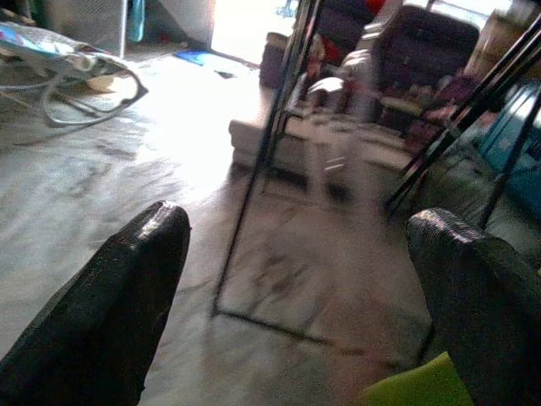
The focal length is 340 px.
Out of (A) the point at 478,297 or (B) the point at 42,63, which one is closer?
(A) the point at 478,297

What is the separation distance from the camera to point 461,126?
99.4 centimetres

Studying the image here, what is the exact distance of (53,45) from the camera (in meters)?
1.46

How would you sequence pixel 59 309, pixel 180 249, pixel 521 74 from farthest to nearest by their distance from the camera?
pixel 521 74, pixel 180 249, pixel 59 309

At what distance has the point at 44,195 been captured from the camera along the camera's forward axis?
101.4 cm

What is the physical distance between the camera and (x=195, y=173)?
1314mm

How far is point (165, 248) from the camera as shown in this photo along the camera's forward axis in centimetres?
8.1

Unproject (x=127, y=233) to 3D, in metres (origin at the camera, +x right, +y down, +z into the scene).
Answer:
(-0.032, 0.007, 0.077)

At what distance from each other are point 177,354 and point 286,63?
0.67 m

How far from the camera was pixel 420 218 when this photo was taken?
0.327ft

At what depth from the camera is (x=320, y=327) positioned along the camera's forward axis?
0.90m

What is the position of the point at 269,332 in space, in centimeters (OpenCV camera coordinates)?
(-0.4, 33.2, 85.7)

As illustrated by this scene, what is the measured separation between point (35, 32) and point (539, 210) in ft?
6.10

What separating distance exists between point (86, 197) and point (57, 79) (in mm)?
501

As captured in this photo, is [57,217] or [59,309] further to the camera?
[57,217]

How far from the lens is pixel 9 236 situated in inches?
34.72

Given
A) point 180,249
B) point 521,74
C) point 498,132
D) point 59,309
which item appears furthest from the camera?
point 498,132

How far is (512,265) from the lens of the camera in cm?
6.7

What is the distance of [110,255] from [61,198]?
112.9cm

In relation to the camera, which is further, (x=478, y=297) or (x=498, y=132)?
(x=498, y=132)

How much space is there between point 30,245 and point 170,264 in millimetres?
996

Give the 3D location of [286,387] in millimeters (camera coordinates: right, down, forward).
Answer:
(35, 427, 780)

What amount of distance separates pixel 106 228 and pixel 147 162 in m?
0.38
